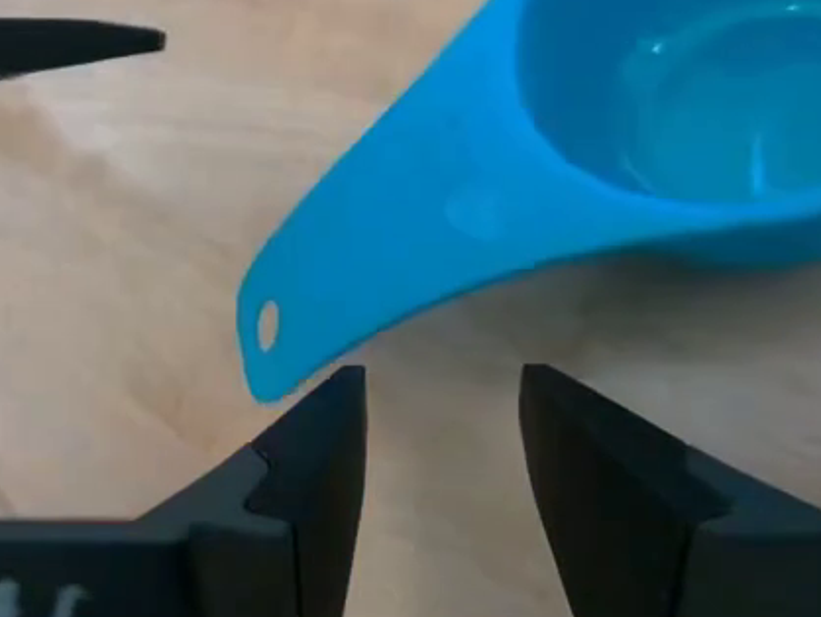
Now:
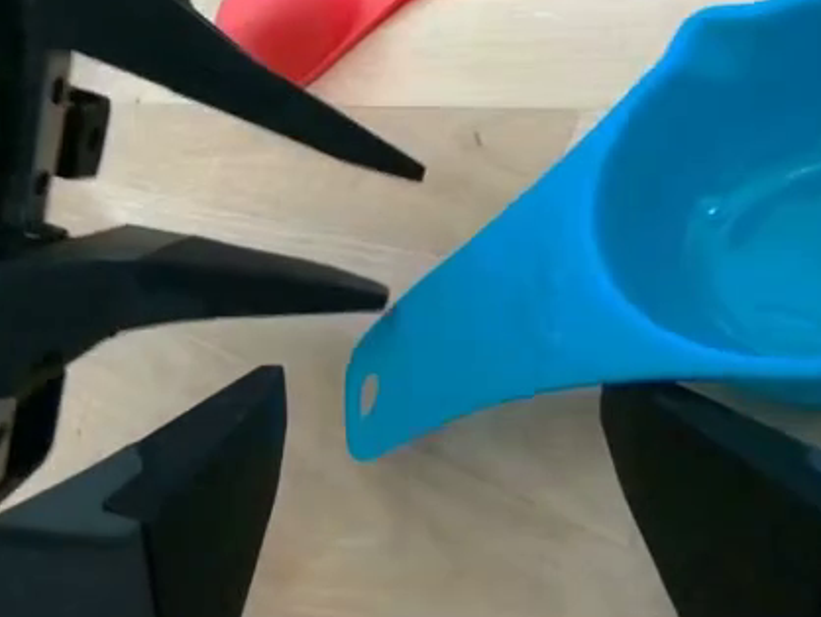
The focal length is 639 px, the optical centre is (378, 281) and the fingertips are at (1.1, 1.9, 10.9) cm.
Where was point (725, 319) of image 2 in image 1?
[665, 168]
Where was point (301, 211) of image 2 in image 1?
[233, 63]
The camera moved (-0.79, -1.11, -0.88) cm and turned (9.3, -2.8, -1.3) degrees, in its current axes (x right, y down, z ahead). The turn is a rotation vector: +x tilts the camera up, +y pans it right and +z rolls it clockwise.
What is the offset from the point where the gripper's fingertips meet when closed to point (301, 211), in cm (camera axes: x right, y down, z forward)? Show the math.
Same point in image 1: (233, 63)
Lens distortion: small
Without the rotation = (233, 63) rotated by (-9.3, 2.8, 1.3) degrees = (274, 172)
Parallax in y = 172 - 211 = -39 px
Pixels from centre = 172 - 281 = -109 px
Depth = (focal length * move down - pixels from centre * move ahead) / parallax = (639 * (-1.11) - (-109) * (-0.88)) / (-39) = (-709.29 - 95.92) / (-39) = -805.21 / (-39) = 20.6 cm
Right of the camera = (x - centre x) * depth / focal length = (301 - 378) * 20.6 / 639 = -2.5 cm
Down from the camera = (y - centre y) * depth / focal length = (211 - 281) * 20.6 / 639 = -2.3 cm
Offset = (right, down, depth) - fingertips = (-2.5, -2.3, 20.6) - (1.1, 1.9, 10.9) = (-3.6, -4.2, 9.7) cm
Between the fingers? no
